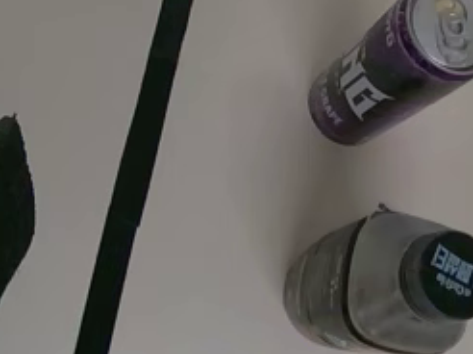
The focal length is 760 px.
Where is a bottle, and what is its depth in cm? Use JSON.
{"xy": [395, 281], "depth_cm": 34.0}
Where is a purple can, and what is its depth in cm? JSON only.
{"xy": [433, 41], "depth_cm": 38.1}
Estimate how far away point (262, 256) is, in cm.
46.7
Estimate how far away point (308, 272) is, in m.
0.42
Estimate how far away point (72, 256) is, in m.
0.43
